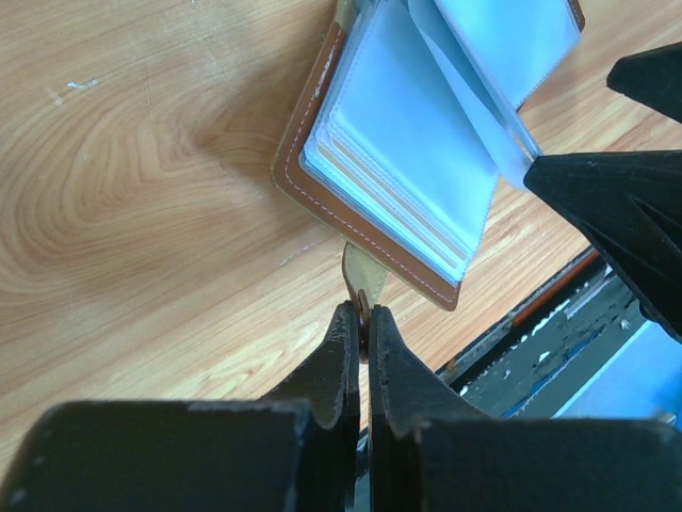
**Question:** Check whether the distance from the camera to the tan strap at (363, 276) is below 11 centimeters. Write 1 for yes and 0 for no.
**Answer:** 0

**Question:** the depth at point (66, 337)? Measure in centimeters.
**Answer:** 14.7 centimeters.

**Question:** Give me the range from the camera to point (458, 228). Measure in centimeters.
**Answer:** 18.0 centimeters.

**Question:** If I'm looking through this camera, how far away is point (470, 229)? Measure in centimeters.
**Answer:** 18.5 centimeters.

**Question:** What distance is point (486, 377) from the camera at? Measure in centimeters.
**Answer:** 30.0 centimeters.

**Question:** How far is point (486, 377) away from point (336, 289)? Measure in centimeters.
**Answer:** 15.6 centimeters.

